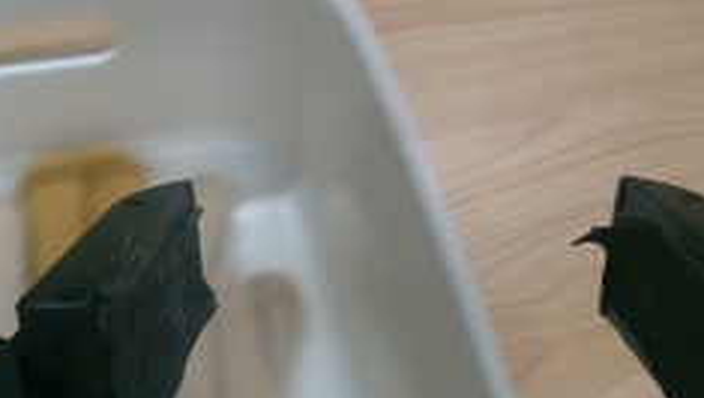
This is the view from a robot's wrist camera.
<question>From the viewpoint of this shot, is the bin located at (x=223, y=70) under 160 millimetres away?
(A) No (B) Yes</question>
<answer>(A)</answer>
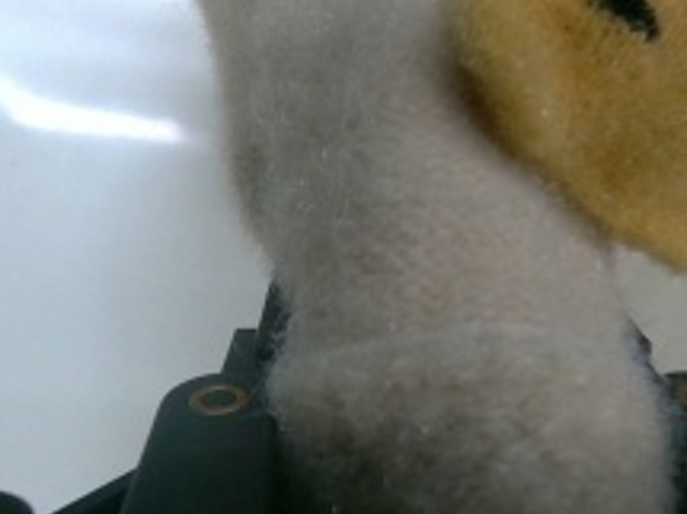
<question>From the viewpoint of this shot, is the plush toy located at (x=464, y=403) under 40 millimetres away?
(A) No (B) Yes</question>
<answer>(A)</answer>
